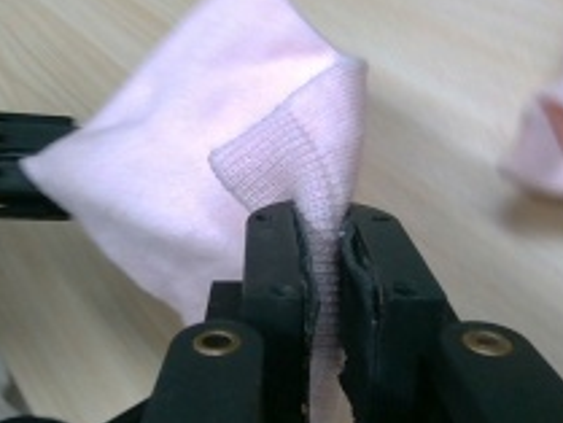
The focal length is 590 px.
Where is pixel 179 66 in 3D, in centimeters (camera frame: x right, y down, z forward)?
(-2.2, -3.2, 12.7)

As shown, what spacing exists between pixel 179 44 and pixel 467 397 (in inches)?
3.86

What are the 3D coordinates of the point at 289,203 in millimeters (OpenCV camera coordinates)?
(1, -1, 107)

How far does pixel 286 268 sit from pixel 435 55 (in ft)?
0.44

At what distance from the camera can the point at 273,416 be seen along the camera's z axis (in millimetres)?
78

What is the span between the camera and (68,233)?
0.22 m

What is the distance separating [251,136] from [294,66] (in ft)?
0.07

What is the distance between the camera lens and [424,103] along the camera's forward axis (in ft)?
0.61

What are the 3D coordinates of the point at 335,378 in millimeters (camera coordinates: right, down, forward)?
(9, 28, 97)

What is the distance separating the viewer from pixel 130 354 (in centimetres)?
18.4

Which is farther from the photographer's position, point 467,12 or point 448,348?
point 467,12

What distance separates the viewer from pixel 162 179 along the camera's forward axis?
0.12 metres

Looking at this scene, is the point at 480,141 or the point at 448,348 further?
the point at 480,141

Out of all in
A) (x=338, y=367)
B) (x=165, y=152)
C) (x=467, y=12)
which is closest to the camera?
(x=338, y=367)

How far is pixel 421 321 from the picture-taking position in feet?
0.25

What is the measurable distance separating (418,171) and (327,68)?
73 mm

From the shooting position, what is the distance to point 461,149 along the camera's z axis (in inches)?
6.89

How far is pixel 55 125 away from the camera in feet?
0.52

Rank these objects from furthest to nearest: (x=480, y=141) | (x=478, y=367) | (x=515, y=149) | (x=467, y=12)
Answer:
(x=467, y=12) > (x=480, y=141) > (x=515, y=149) > (x=478, y=367)

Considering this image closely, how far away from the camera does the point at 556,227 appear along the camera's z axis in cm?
15.5

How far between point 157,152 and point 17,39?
0.700 ft

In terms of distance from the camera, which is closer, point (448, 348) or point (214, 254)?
point (448, 348)

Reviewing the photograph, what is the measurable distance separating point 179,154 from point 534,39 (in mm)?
125
